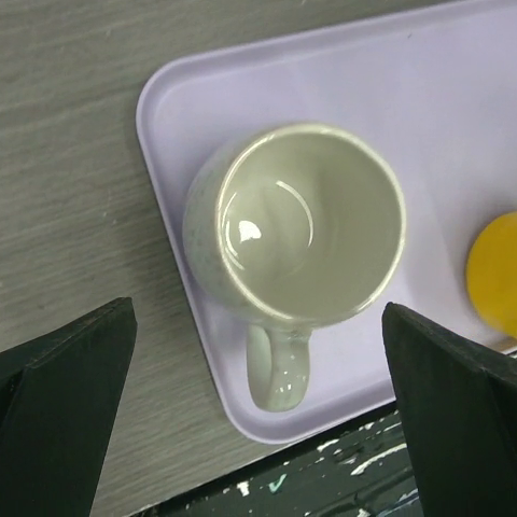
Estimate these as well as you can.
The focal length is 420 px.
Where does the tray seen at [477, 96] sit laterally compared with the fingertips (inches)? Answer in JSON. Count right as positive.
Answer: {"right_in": 5.5}
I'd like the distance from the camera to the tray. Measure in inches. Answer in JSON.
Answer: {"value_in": 10.7}
